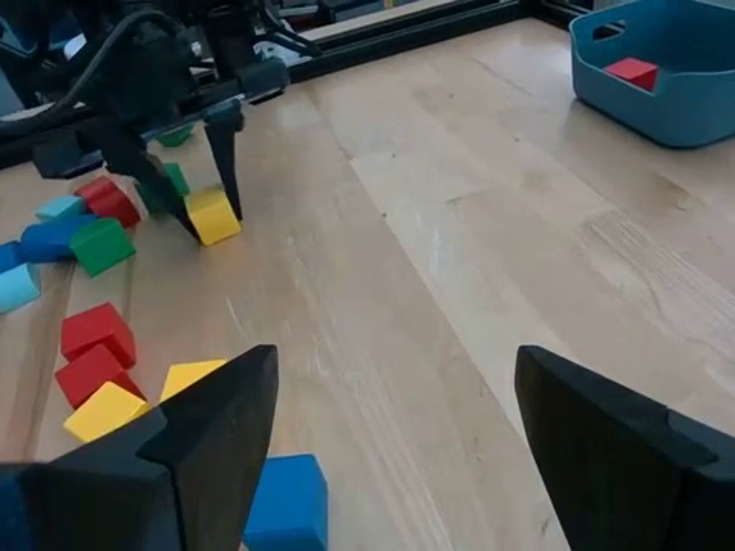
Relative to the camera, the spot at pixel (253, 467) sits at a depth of 89 millimetres.
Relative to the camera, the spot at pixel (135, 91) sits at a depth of 304 millimetres.
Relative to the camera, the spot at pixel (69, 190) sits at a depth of 473 millimetres.
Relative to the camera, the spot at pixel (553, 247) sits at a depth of 313 millimetres.
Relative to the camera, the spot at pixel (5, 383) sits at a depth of 297 millimetres.
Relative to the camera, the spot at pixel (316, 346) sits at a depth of 283 millimetres.
